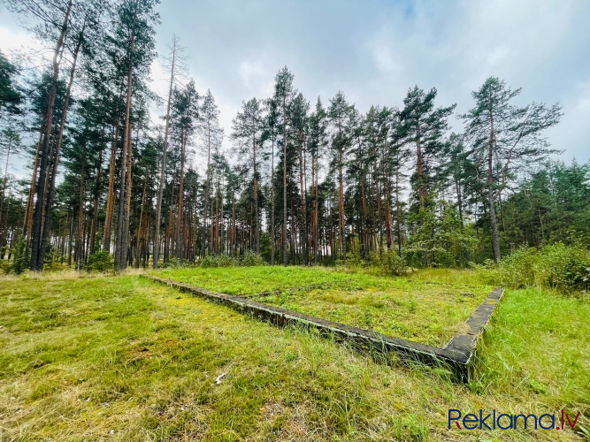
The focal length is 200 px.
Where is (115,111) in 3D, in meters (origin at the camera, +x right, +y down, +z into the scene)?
(-9.54, -5.80, 10.79)

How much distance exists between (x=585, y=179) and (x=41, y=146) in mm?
45971

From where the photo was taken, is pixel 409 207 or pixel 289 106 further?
pixel 409 207

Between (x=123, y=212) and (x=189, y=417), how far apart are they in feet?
39.1

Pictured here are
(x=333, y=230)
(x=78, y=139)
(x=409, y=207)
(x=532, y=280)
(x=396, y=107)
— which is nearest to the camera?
(x=532, y=280)

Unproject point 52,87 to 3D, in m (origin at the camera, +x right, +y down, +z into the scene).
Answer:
(-10.01, -5.53, 8.38)

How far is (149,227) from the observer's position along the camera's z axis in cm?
2288

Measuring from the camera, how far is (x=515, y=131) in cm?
1310

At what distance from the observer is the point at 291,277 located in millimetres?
7164

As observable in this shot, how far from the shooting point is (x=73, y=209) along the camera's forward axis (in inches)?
731

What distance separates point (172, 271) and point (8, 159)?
2192 cm

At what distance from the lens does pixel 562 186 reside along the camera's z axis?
2083 cm

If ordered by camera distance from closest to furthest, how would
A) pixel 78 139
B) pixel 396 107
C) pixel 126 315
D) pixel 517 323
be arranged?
pixel 517 323 → pixel 126 315 → pixel 78 139 → pixel 396 107

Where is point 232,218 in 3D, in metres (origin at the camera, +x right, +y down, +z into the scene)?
(-8.16, -0.29, 26.39)

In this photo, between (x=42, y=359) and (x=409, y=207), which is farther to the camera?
(x=409, y=207)

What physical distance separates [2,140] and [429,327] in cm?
2395

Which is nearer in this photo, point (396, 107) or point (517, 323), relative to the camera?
point (517, 323)

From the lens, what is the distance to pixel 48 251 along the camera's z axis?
14805 mm

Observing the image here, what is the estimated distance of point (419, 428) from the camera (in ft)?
3.42

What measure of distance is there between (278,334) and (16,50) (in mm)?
14038

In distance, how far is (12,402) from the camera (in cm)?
127

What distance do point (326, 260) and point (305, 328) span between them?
24.5 m

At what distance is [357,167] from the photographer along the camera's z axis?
16.2m
